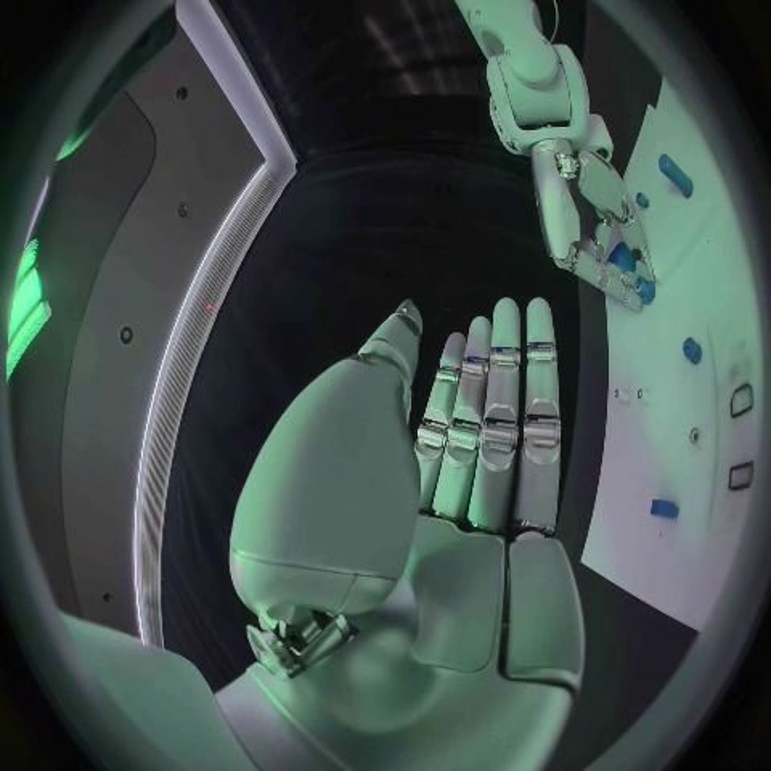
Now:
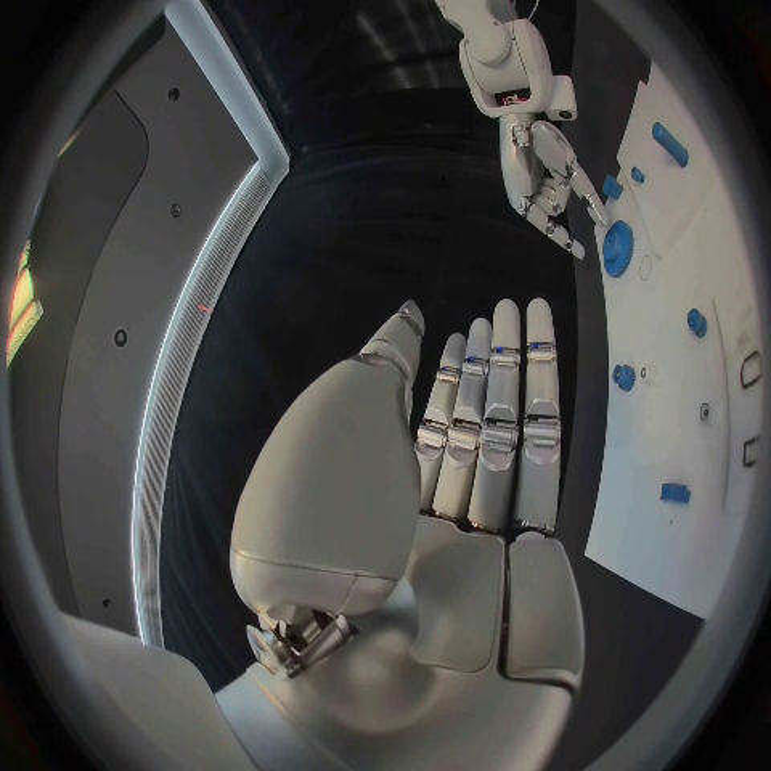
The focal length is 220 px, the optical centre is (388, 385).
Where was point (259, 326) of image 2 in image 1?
[264, 327]
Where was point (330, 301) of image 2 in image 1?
[335, 304]
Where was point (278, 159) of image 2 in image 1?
[285, 161]
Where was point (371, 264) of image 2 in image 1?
[377, 268]
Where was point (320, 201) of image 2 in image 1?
[326, 204]
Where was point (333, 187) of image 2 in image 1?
[339, 190]
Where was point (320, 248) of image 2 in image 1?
[326, 251]
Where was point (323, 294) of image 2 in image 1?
[329, 297]
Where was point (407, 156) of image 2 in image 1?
[413, 162]
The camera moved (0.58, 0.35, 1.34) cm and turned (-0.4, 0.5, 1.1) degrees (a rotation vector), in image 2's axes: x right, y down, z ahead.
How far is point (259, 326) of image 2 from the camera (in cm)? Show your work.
In image 1: (264, 327)
Lens distortion: too large to triangulate
Estimated depth ≈ 82.3 cm
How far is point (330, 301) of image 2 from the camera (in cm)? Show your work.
In image 1: (335, 304)
Lens distortion: too large to triangulate
Estimated depth ≈ 75.4 cm
